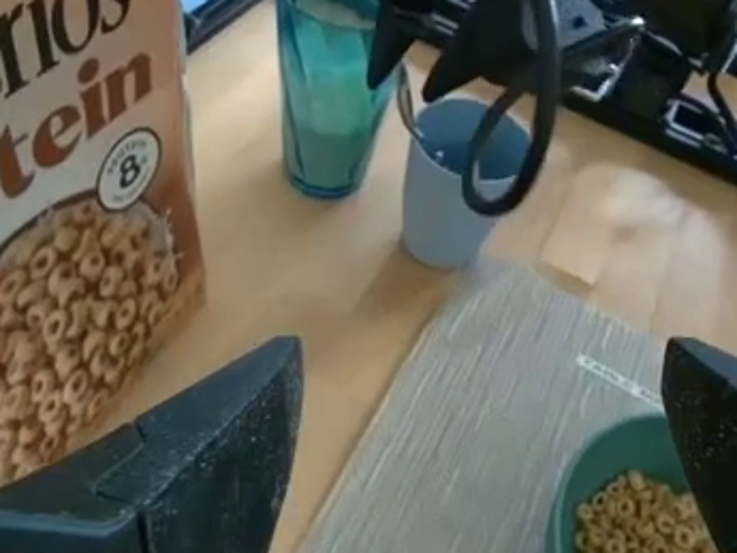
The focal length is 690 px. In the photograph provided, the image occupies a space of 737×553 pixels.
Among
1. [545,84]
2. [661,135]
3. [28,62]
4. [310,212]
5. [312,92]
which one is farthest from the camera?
[661,135]

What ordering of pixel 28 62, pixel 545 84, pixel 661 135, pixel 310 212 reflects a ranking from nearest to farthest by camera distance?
pixel 28 62
pixel 545 84
pixel 310 212
pixel 661 135

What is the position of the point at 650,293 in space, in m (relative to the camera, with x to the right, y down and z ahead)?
(0.213, 0.013, 0.509)

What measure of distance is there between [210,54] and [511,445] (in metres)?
0.410

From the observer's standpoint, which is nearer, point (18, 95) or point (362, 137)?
point (18, 95)

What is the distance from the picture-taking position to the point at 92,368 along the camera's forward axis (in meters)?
0.359

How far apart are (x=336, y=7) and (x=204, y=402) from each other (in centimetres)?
36.1

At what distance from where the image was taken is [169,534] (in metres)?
0.067

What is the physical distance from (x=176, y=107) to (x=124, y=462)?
0.288 metres

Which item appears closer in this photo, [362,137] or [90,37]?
[90,37]

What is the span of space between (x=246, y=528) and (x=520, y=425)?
36.6cm

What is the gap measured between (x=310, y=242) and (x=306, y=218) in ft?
0.070

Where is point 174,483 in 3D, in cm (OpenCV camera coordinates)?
(-1.8, 1.9, 6.6)

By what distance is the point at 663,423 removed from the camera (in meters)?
0.366

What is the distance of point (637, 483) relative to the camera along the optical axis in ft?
1.255

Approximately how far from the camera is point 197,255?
0.413 meters

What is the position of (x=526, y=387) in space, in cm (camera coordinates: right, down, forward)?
(10.3, 7.2, 44.6)

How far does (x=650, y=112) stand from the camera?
60.3 cm

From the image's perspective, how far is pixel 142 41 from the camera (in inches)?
11.08

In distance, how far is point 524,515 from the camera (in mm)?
396

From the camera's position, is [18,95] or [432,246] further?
[432,246]

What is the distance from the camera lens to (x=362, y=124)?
463 millimetres

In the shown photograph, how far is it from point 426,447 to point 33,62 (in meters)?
0.288
